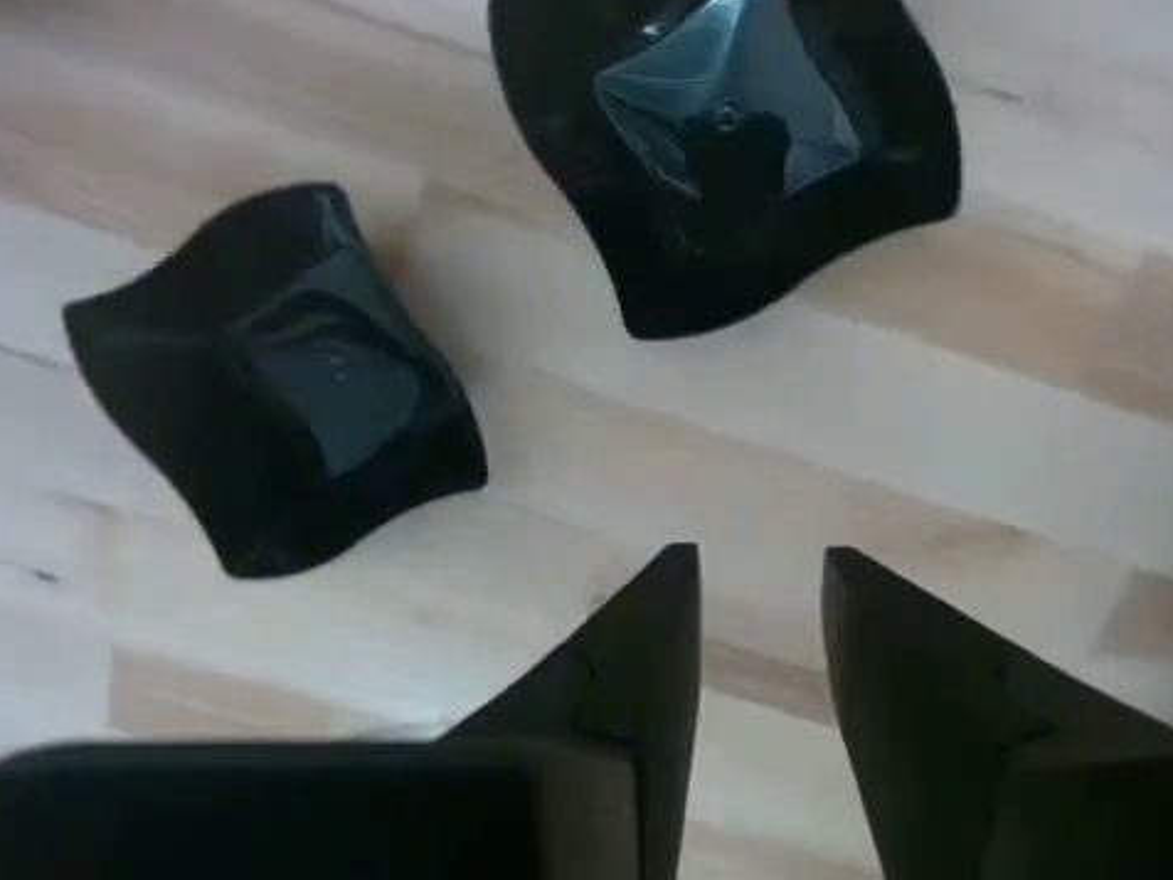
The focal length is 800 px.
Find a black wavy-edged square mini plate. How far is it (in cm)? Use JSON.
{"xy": [272, 383], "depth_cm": 22.2}
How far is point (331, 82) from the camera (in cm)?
22.1
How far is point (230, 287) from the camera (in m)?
0.211
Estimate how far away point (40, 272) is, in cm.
24.4
